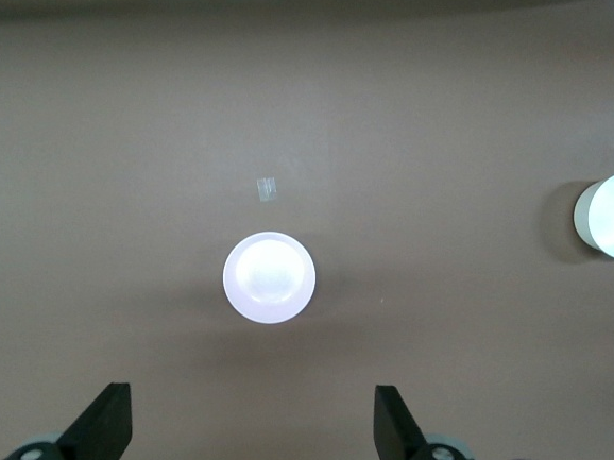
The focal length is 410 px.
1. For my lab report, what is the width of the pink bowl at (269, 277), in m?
0.128 meters, roughly.
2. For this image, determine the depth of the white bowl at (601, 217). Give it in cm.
About 54.1 centimeters.
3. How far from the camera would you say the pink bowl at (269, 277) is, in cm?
Maybe 57.7 centimeters.
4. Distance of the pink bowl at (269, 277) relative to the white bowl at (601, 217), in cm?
That's roughly 45.1 centimeters.
